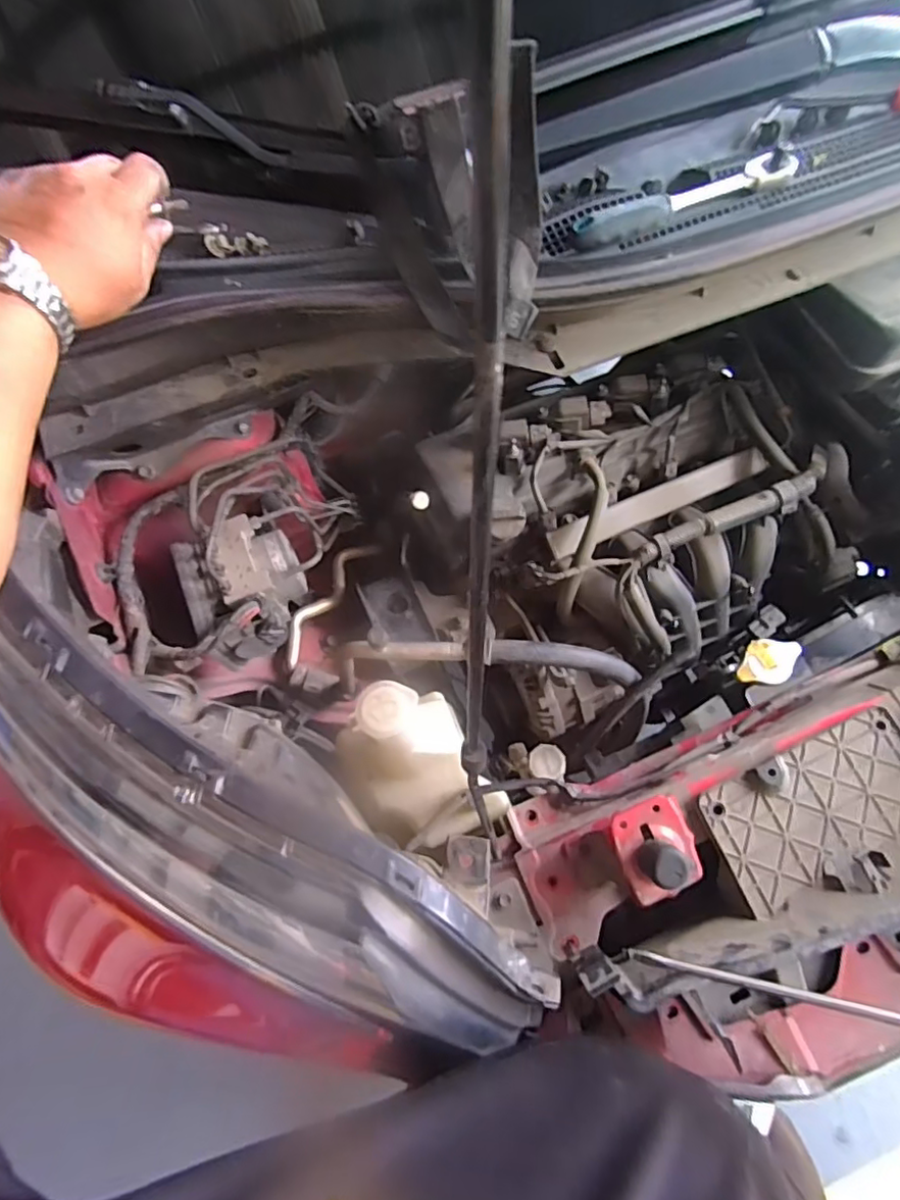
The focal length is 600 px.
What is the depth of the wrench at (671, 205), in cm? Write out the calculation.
Edges: (571, 241), (800, 160)
Real span across the line of sight ~ 18.4 cm
Span in the image = sqrt((800 - 571)**2 + (241 - 160)**2) = 243 px
Depth = focal length * real span / span in the image = 600 * 18.4 / 243 = 45.4 cm
